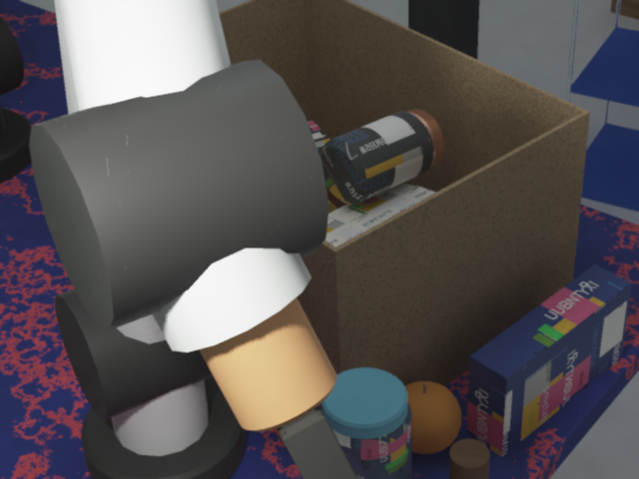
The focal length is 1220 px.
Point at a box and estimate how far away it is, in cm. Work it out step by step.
Location: (546, 358)
Edge pixels: (467, 421), (630, 288)
Size in pixels = √((630 − 467)² + (421 − 288)²) = 210 px
True size ≈ 19.1 cm
Distance = focal length × true size ÷ size in pixels = 1220 × 19.1 ÷ 210 = 111.0 cm
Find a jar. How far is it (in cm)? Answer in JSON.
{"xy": [371, 422], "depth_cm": 88.0}
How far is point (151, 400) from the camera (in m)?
0.985
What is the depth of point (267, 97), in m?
0.592
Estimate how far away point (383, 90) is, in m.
1.301
